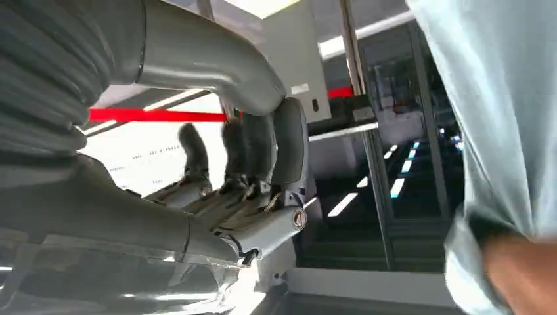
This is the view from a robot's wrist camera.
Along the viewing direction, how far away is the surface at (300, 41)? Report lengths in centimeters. 106.7 cm.
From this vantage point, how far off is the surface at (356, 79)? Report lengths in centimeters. 136.7 cm.
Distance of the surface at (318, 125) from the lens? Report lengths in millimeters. 1070 mm.
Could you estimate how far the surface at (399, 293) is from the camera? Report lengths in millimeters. 3121 mm.
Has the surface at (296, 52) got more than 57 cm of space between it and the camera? Yes.
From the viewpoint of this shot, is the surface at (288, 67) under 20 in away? No.
